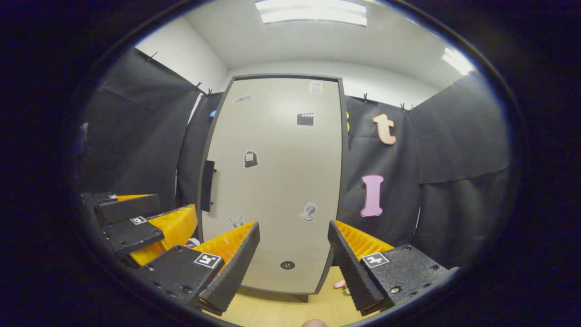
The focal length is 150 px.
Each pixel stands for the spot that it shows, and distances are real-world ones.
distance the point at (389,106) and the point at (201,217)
1.349 m.

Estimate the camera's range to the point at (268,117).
0.377 m.

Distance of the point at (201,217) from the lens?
0.341 m.

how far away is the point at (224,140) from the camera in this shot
0.377 m.

